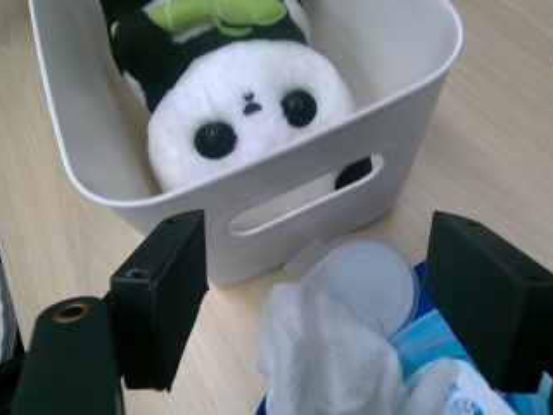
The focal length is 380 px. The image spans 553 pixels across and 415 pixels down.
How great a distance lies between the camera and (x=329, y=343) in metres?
0.18

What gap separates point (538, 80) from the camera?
1.046 feet

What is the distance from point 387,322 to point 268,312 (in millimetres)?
70

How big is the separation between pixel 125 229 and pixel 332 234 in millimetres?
171

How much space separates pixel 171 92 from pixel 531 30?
33.7 cm

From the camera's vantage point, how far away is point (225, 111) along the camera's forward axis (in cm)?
20.6

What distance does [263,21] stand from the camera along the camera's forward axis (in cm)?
22.2

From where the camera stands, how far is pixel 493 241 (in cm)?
8.1

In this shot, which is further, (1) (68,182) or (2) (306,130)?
(1) (68,182)

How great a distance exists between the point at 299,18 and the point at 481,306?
8.39 inches

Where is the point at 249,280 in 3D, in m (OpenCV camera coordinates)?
(-0.020, 0.054, 0.276)

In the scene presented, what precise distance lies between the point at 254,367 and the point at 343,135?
6.72 inches

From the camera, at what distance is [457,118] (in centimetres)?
31.2

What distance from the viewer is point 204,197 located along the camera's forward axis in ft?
0.49

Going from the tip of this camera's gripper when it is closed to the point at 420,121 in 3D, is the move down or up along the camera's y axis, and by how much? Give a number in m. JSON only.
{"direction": "up", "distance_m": 0.046}

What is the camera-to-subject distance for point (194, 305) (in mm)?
90

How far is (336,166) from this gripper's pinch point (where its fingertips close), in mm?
68

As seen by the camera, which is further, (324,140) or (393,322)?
(393,322)

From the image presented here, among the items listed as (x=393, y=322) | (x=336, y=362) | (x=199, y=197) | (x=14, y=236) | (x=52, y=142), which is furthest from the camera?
(x=52, y=142)

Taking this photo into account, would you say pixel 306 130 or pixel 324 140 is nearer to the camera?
pixel 324 140

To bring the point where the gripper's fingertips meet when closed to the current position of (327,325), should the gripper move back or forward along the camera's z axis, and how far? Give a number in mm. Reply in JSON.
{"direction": "forward", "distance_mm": 75}

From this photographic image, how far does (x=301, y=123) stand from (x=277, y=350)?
0.396 feet

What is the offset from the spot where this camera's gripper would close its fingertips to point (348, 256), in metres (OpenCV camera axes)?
(0.032, 0.022, 0.106)

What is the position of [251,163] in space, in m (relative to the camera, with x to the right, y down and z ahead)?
(-0.009, -0.017, 0.143)

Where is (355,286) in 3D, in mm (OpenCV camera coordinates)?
(45, 45, 217)

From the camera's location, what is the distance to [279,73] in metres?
0.21

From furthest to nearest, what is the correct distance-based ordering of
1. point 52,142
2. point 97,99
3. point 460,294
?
1. point 52,142
2. point 97,99
3. point 460,294
